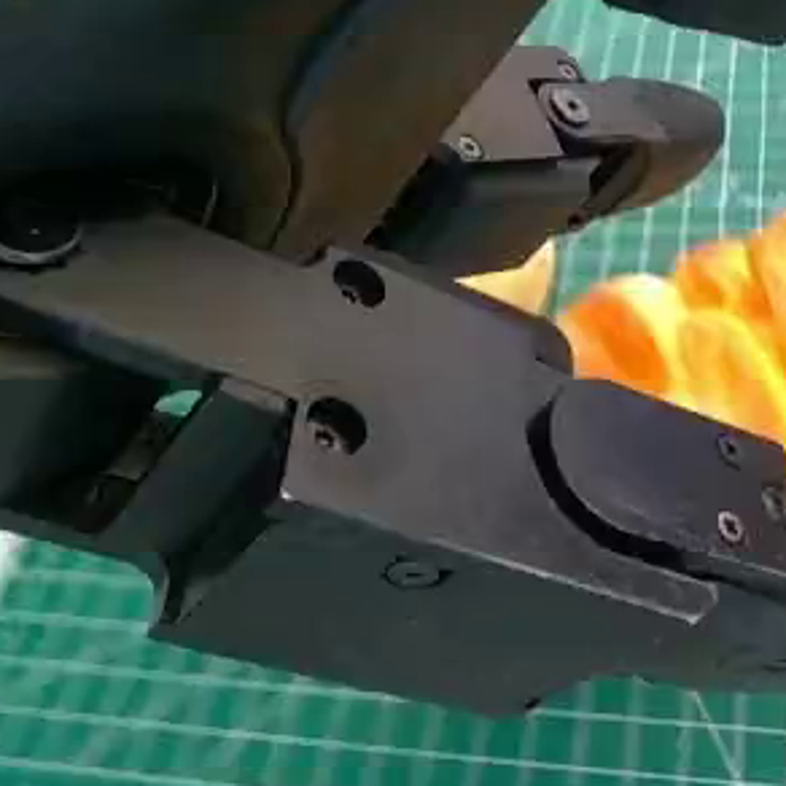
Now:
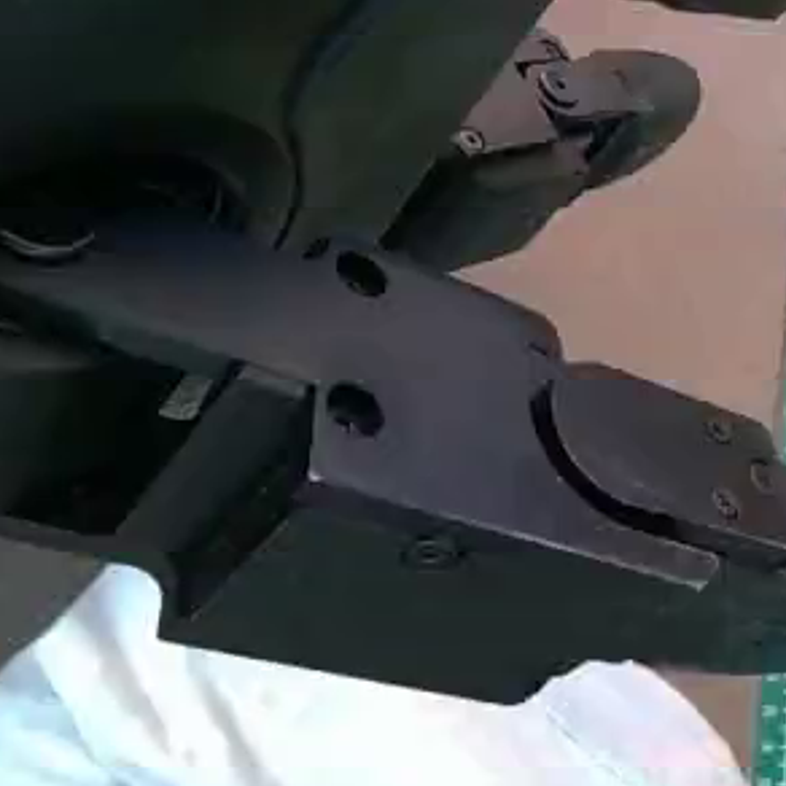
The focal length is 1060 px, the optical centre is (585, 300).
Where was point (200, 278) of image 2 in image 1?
on the gripper
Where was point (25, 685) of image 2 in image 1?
out of view
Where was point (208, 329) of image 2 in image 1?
on the gripper
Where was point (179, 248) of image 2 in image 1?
on the gripper
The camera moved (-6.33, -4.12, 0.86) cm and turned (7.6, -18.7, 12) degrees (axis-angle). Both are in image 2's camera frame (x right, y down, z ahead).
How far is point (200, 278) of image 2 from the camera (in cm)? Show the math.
Same point in image 1: it moves with the camera, so can't triangulate
Estimated depth ≈ 6.5 cm
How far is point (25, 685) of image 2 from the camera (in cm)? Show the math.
Same point in image 1: out of view, so can't triangulate
Estimated depth ≈ 34.3 cm
